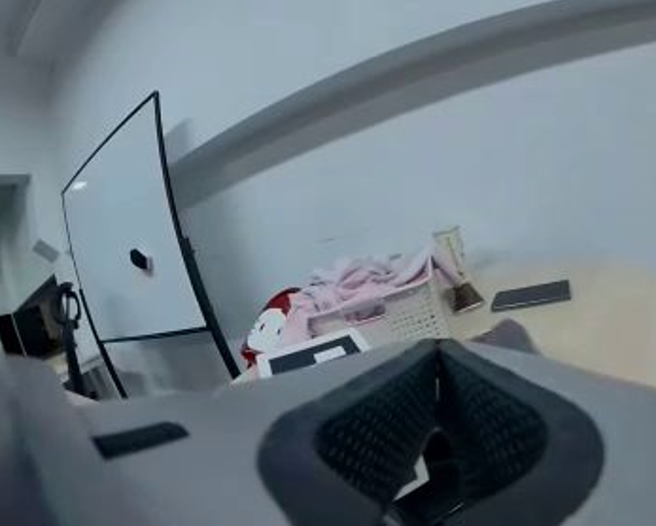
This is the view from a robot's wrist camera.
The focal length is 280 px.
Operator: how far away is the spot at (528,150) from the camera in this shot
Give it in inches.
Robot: approximately 27.0in
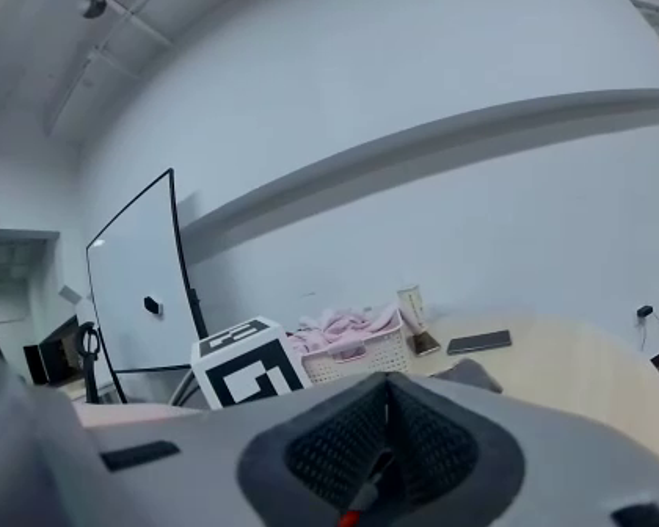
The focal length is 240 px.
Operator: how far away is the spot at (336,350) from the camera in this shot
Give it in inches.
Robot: approximately 18.8in
